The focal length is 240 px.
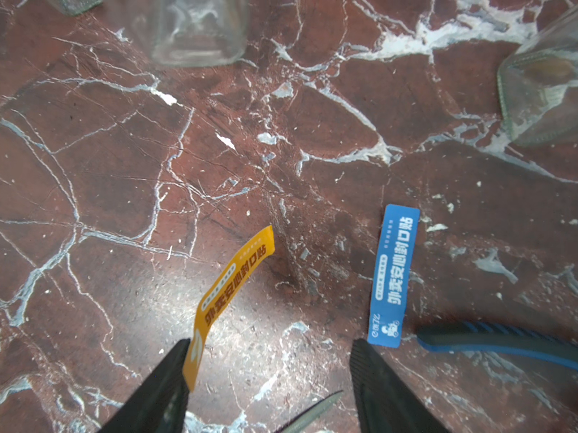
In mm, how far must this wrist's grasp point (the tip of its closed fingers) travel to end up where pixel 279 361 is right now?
71

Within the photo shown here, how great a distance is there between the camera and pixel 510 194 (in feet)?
0.53

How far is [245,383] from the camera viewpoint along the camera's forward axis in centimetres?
15.6

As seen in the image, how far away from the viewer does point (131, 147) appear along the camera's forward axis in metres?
0.16

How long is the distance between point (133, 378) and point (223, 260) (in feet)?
0.31

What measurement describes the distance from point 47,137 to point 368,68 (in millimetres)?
228

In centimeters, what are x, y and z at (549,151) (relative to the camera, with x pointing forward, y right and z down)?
(16.1, 15.7, -3.7)

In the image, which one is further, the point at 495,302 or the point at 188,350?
the point at 495,302

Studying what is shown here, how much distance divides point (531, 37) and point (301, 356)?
0.23 metres

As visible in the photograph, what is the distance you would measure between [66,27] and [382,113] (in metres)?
0.23

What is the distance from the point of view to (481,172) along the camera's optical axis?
160mm

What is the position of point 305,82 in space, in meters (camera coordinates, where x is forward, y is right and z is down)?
(0.162, 0.010, -0.083)

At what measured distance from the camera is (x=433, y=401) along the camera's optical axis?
0.512 ft

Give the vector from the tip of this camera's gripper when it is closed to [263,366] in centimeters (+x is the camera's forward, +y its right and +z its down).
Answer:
(6.1, -1.0, 4.0)

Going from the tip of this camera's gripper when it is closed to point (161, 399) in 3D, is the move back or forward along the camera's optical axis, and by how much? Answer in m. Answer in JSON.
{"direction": "back", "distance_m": 0.027}

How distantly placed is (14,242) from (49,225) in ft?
0.10

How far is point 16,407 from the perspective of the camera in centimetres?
15.5

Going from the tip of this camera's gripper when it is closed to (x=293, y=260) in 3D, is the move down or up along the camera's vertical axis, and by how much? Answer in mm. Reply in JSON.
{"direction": "up", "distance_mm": 23}

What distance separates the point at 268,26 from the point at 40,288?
0.762 feet

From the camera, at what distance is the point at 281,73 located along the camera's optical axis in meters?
0.16

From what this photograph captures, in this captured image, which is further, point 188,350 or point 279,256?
point 279,256

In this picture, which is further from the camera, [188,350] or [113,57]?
[113,57]

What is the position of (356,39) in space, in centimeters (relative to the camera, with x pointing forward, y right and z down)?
(16.3, 4.3, -10.8)

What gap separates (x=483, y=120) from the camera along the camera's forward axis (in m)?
0.16

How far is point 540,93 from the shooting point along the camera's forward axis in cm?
16.0
